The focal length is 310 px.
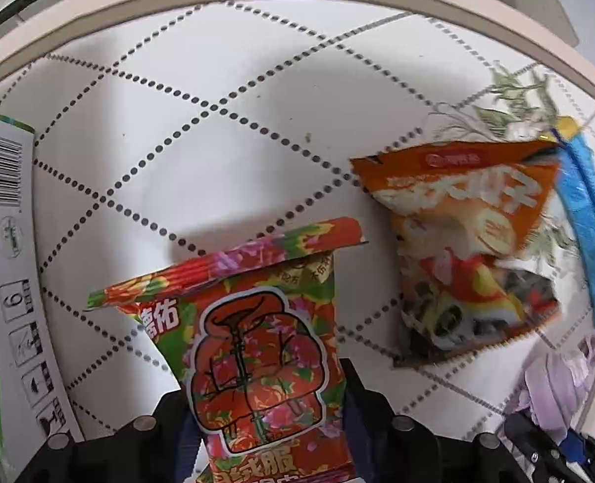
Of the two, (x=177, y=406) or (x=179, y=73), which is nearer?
(x=177, y=406)

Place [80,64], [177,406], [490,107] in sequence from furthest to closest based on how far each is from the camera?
[490,107] → [80,64] → [177,406]

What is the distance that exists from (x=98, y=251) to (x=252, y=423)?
0.326 ft

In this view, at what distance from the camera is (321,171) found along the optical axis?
0.12 meters

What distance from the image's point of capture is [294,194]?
0.406 feet

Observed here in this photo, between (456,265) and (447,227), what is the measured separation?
14 mm

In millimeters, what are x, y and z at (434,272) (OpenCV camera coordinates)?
(51, 10, 103)

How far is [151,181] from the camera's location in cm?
11.7

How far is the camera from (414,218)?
106 mm

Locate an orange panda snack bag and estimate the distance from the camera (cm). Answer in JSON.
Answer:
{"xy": [467, 250], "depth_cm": 9.3}

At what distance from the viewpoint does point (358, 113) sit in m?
0.12

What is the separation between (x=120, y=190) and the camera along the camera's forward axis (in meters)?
0.12

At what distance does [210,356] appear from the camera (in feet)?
0.27

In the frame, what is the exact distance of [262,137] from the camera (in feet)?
0.40

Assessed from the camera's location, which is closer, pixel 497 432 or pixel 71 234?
pixel 71 234

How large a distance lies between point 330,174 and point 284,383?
8.4 centimetres

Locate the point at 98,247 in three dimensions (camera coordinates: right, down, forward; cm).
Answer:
(-8.9, 0.0, 11.6)
